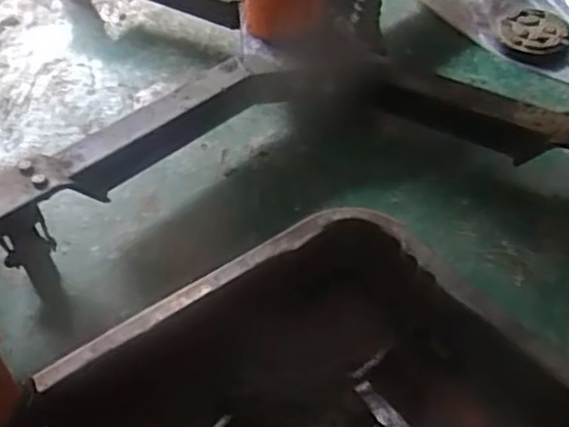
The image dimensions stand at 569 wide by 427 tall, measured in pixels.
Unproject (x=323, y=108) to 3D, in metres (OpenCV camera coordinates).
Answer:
(0.051, -0.139, 0.872)

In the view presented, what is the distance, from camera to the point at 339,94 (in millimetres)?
855

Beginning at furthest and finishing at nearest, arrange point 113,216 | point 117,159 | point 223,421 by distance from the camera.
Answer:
point 113,216 → point 117,159 → point 223,421

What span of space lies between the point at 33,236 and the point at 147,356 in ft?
0.676

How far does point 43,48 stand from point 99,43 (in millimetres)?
92

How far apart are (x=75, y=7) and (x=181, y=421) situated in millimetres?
798

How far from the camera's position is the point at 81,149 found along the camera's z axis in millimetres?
751

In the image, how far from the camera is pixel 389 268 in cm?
64.6

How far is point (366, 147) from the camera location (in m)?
0.865

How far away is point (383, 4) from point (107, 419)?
2.661 ft

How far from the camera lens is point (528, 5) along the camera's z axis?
1.056 m

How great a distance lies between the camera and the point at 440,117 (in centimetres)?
82.3

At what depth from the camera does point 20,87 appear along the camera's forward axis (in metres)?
0.998

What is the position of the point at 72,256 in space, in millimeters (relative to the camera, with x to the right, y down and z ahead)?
(-249, 50, 786)

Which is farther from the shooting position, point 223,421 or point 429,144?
point 429,144

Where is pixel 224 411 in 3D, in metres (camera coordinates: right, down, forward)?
(-0.055, 0.185, 0.620)

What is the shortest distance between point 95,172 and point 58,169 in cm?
4.1

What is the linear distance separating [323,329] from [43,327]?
31.2cm

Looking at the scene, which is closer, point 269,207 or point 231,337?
point 231,337

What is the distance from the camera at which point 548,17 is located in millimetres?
1015

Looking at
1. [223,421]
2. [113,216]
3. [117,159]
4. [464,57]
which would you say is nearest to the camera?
[223,421]

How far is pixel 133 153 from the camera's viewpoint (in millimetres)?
754
